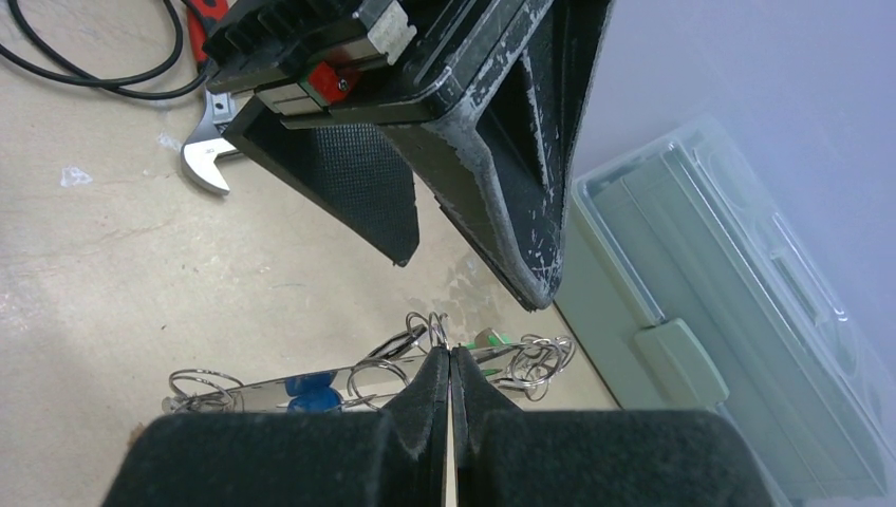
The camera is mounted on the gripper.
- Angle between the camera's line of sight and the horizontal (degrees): 46
